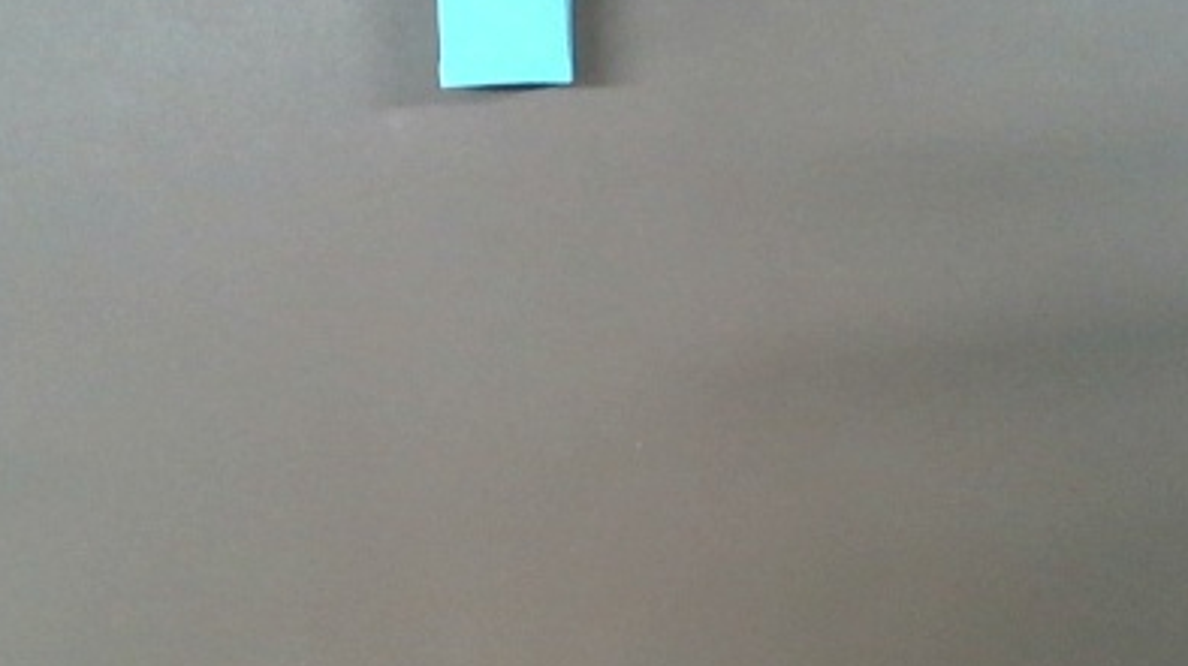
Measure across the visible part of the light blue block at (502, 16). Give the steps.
Physical size: about 5.9 cm
Opposite edges: (439, 18), (572, 15)
Size in the image = sqrt((572 - 439)^2 + (18 - 15)^2) = 133 px
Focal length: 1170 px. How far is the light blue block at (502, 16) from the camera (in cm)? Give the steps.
Distance = focal length * physical size / size in the image = 1170 * 5.9 / 133 = 51.9 cm
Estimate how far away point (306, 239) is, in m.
0.613
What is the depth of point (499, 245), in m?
0.608
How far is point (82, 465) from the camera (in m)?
0.652
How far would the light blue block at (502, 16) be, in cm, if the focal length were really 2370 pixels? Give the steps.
Distance = focal length * physical size / size in the image = 2370 * 5.9 / 133 = 105.1 cm
